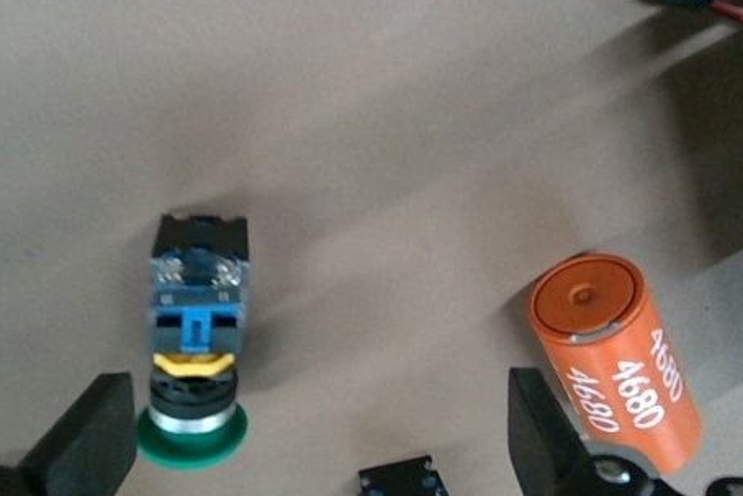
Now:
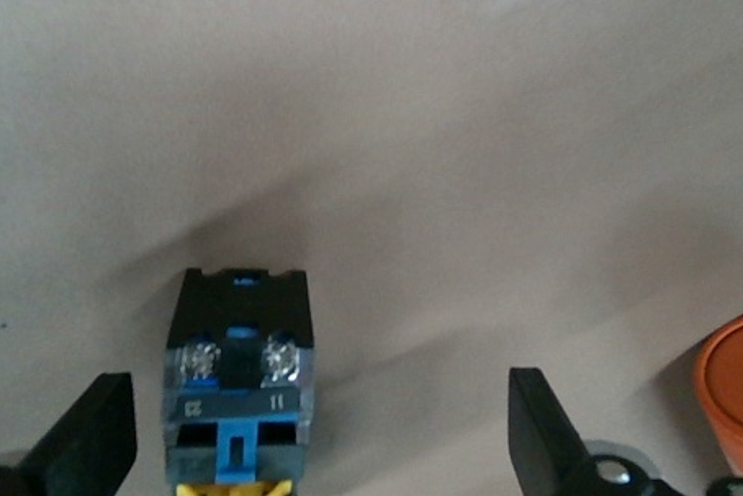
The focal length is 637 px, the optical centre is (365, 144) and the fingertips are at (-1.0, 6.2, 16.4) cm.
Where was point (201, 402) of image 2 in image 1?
[172, 295]
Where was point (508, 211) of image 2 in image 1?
[393, 180]
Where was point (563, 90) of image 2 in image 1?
[430, 95]
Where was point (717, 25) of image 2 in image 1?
[538, 51]
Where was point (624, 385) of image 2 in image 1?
[481, 311]
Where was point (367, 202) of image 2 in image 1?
[291, 170]
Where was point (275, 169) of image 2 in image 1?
[226, 145]
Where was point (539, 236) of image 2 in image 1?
[416, 199]
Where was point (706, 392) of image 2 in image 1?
[533, 310]
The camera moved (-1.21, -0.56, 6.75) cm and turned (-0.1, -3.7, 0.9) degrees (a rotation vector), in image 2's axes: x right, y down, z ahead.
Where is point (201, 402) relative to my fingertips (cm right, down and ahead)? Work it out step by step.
Same point in image 1: (172, 295)
Lens distortion: small
Corrected for the turn = (172, 295) rotated by (0.1, 3.7, -0.9) degrees = (219, 294)
Parallax in y = 294 - 402 = -108 px
Pixels from centre = 294 - 144 = 150 px
Depth = (focal length * move down - pixels from centre * move ahead) / parallax = (637 * (-0.56) - 150 * 6.75) / (-108) = (-356.72 - 1012.5) / (-108) = -1369.22 / (-108) = 12.7 cm
Right of the camera = (x - centre x) * depth / focal length = (201 - 365) * 12.7 / 637 = -3.3 cm
Down from the camera = (y - centre y) * depth / focal length = (402 - 144) * 12.7 / 637 = 5.1 cm
From the fingertips = (right, down, depth) - fingertips = (-3.3, 5.1, 12.7) - (-1.0, 6.2, 16.4) = (-2.3, -1.1, -3.7) cm
Between the fingers? maybe
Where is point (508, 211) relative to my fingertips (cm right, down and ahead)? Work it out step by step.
Same point in image 1: (393, 180)
Lens distortion: small
Corrected for the turn = (393, 180) rotated by (0.1, 3.7, -0.9) degrees = (435, 178)
Parallax in x = 435 - 508 = -73 px
Pixels from centre = 435 - 365 = 70 px
Depth = (focal length * move right - pixels from centre * move ahead) / parallax = (637 * (-1.21) - 70 * 6.75) / (-73) = (-770.77 - 472.5) / (-73) = -1243.27 / (-73) = 17.0 cm
Right of the camera = (x - centre x) * depth / focal length = (508 - 365) * 17.0 / 637 = 3.8 cm
Down from the camera = (y - centre y) * depth / focal length = (211 - 144) * 17.0 / 637 = 1.8 cm
From the fingertips = (right, down, depth) - fingertips = (3.8, 1.8, 17.0) - (-1.0, 6.2, 16.4) = (4.8, -4.4, 0.6) cm
Between the fingers? no
